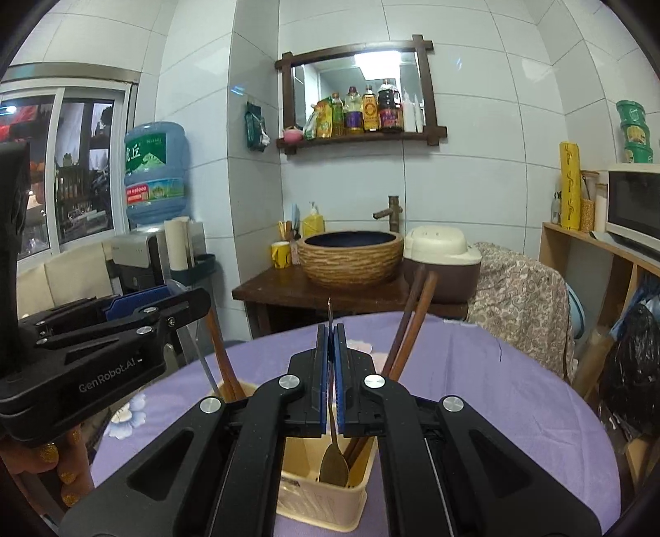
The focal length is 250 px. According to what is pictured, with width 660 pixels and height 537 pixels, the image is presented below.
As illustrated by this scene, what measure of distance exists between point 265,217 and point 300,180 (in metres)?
0.259

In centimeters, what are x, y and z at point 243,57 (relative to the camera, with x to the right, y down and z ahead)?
(-36.8, -89.3, 76.1)

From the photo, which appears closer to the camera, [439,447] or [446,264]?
[439,447]

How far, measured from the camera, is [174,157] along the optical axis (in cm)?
74.6

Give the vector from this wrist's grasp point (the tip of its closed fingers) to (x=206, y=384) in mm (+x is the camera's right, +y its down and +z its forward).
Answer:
(-224, 175, 254)

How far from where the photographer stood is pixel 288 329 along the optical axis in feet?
3.351

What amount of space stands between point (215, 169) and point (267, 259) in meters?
0.453

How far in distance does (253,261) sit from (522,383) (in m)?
0.976

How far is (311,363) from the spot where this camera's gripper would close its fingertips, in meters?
0.036

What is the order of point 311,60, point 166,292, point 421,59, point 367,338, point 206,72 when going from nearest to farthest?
point 166,292 < point 367,338 < point 206,72 < point 421,59 < point 311,60

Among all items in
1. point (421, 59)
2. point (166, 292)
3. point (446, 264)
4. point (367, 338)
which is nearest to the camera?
point (166, 292)

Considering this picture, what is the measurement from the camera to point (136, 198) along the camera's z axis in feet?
2.243

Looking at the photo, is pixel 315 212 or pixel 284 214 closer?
pixel 315 212

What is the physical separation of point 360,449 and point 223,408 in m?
0.146

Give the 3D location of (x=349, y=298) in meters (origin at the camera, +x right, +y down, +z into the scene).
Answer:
(0.057, 0.094, 0.751)

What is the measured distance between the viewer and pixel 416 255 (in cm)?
64.5

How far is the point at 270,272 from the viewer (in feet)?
3.455

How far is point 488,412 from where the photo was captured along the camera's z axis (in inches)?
10.91

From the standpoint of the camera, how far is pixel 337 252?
2.452 ft

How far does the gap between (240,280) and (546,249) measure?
137.5cm

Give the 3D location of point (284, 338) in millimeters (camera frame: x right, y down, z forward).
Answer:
(-102, 156, 537)

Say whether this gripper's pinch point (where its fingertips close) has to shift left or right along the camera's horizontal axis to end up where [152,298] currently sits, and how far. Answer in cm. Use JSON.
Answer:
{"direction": "left", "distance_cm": 12.3}

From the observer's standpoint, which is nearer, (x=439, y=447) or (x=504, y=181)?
(x=439, y=447)

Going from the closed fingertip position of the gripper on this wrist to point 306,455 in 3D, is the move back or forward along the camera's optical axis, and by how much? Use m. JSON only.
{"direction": "forward", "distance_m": 0.071}

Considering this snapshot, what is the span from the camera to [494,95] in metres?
0.770

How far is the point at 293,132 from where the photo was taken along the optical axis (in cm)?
101.1

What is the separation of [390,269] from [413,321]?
2.209ft
